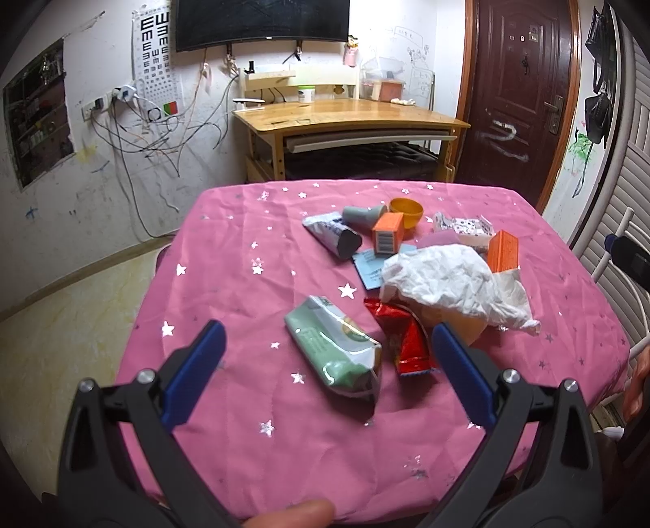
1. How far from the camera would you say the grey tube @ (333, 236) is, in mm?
~238 mm
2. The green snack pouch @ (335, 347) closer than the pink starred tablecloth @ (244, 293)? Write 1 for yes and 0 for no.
1
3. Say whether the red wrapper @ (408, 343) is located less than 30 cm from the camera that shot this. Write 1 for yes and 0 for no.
1
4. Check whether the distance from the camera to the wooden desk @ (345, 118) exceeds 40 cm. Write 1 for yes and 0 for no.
1
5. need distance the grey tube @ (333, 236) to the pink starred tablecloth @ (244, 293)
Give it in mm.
~98 mm
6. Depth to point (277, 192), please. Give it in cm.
~34.3 cm
